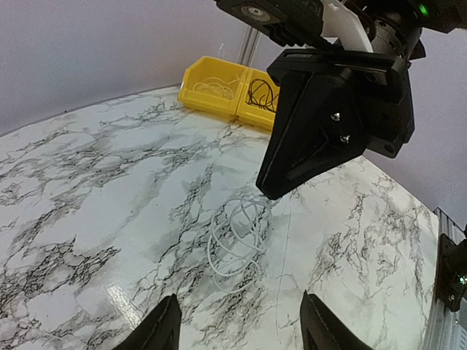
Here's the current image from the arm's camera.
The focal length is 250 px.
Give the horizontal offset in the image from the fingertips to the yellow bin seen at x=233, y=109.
That's 11 millimetres to the left.
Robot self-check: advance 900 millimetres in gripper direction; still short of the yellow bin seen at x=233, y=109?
No.
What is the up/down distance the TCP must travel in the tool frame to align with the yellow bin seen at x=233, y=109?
Looks like 16 millimetres up.
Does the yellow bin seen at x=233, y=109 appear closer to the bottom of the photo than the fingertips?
No.
